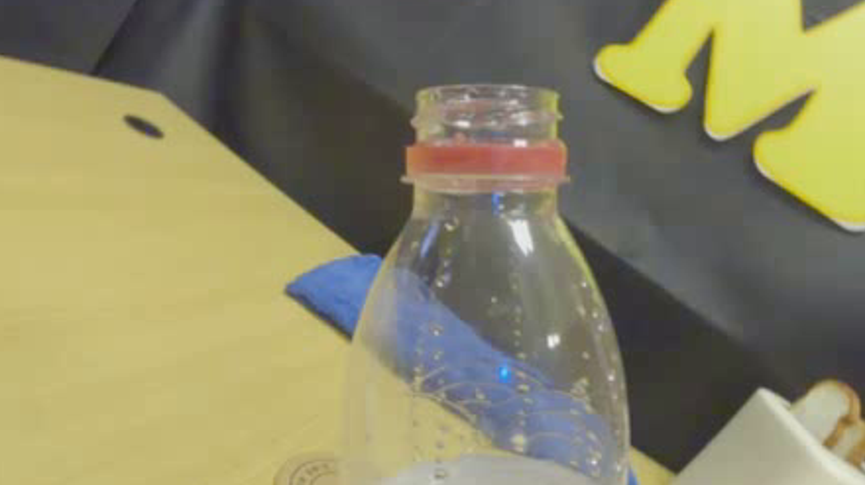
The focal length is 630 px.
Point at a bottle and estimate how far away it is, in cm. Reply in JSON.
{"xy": [486, 421], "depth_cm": 10.6}
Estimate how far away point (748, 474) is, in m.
0.465
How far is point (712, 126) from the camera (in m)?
0.663
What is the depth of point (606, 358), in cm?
11.8
